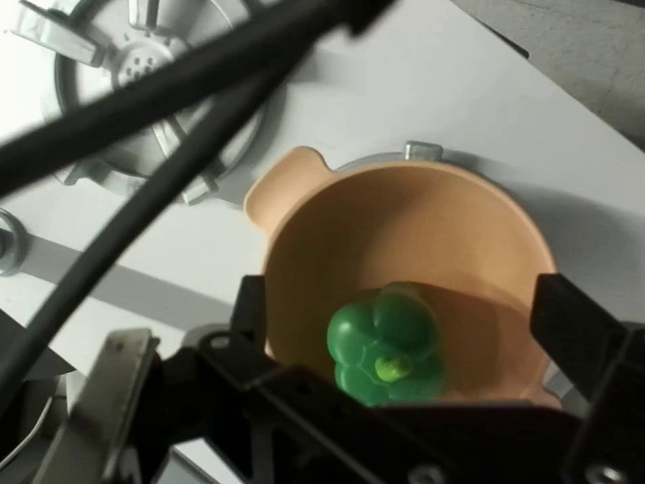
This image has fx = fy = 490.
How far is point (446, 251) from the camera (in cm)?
22.4
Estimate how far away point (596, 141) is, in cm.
24.5
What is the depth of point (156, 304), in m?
0.30
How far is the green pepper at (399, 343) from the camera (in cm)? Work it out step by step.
Actual size ≈ 4.3 cm
Edges: (331, 354), (437, 337)
Apparent size = √((437 − 331)² + (354 − 337)²) = 107 px
Distance from the camera = focal length × actual size ÷ apparent size = 490 × 4.3 ÷ 107 = 19.7 cm
